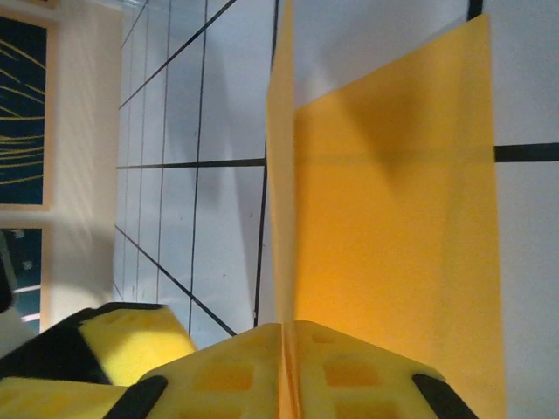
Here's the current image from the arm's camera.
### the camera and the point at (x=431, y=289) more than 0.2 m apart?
no

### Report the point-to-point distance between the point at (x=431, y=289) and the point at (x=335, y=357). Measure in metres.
Approximately 0.041 m.

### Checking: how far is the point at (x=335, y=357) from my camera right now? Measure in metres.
0.071 m from the camera.

